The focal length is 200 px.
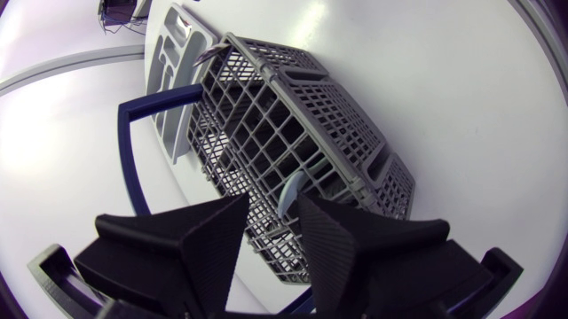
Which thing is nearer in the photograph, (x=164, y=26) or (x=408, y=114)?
(x=408, y=114)

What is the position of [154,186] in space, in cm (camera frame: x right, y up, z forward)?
(-44.9, -15.7, 64.1)

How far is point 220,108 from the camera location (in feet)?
0.586

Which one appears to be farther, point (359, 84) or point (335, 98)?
point (359, 84)

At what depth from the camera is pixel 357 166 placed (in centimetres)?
12.8

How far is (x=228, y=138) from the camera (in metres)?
0.175

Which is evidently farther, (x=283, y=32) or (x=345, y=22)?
(x=283, y=32)

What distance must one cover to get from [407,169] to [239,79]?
194mm

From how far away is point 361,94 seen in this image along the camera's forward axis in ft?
0.669

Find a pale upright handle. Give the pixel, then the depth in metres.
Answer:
(290, 185), 0.134 metres

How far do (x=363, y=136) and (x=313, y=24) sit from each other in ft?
0.510

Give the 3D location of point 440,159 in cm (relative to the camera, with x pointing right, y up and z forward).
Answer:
(17.3, -1.5, 15.9)

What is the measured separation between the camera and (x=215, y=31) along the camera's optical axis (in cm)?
33.8

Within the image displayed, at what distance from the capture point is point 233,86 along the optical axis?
0.170 m

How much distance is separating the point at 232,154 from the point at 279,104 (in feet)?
0.220

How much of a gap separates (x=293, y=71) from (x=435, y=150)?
0.166 m

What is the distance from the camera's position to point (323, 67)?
0.727 feet

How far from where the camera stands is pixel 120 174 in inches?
23.11
